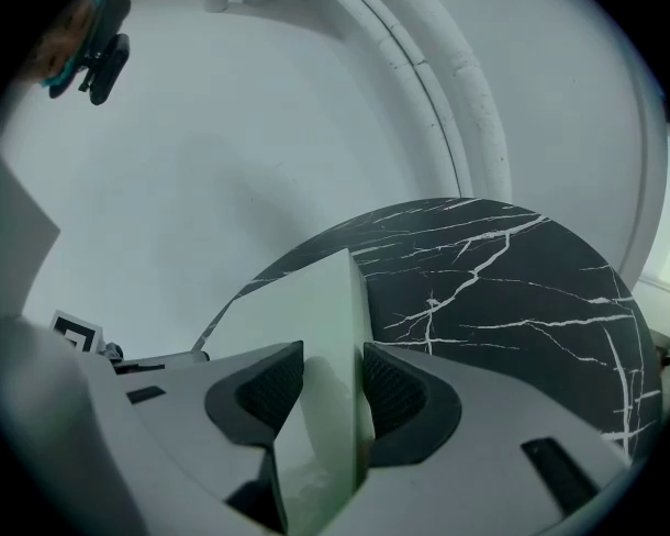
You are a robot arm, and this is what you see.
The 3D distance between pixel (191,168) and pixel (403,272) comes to 67 cm.
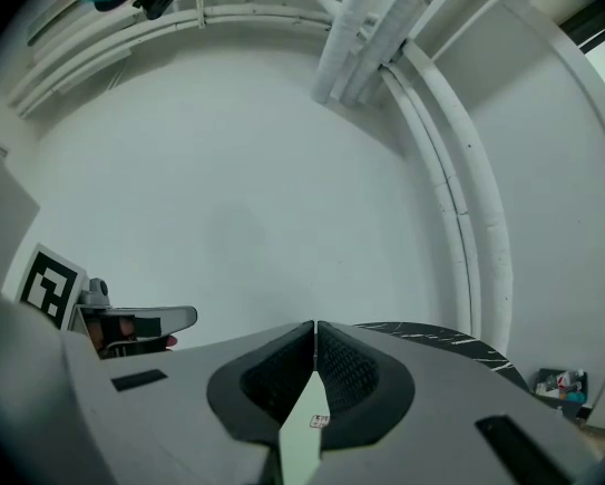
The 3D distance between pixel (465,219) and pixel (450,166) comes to 22 cm.
